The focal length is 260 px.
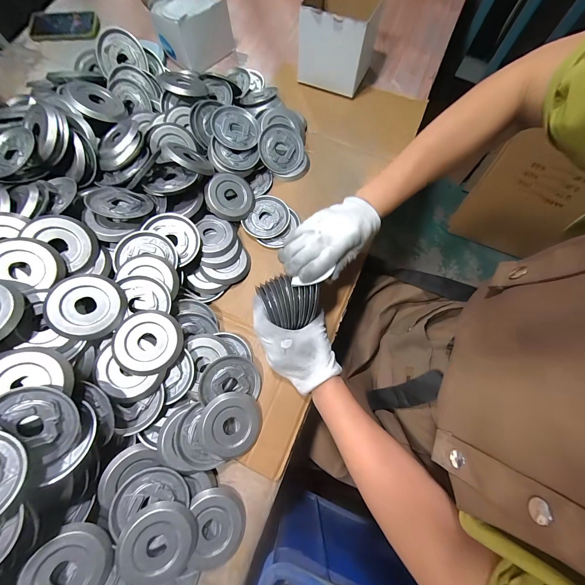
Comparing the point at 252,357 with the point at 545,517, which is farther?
the point at 252,357

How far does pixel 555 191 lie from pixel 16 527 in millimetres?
1692

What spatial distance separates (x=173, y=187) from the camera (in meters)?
0.398

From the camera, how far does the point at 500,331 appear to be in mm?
213

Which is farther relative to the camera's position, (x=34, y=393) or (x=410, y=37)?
(x=410, y=37)

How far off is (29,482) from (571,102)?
0.618 meters

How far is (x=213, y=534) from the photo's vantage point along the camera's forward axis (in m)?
0.336

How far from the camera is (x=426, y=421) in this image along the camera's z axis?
344mm

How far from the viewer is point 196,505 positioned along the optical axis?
1.093 ft

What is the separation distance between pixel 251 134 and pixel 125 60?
26.2 cm

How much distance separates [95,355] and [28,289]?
0.377 ft

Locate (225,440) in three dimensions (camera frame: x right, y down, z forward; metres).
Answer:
(-0.091, 0.200, 0.351)

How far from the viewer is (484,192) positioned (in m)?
1.151

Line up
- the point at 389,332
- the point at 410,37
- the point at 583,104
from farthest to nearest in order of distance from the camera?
the point at 410,37
the point at 389,332
the point at 583,104

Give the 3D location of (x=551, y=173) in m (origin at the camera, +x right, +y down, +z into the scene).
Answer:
(1.024, -0.470, 1.025)

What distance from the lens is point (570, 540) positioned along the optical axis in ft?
0.486

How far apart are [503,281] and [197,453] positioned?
404 mm

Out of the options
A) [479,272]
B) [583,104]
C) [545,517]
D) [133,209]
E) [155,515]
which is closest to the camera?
[545,517]

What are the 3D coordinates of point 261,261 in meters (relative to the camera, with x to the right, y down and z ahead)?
(-0.054, -0.054, 0.447)

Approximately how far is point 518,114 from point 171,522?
61.6cm

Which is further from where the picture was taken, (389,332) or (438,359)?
(389,332)

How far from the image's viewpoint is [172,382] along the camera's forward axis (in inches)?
13.94

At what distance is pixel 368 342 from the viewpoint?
19.13 inches
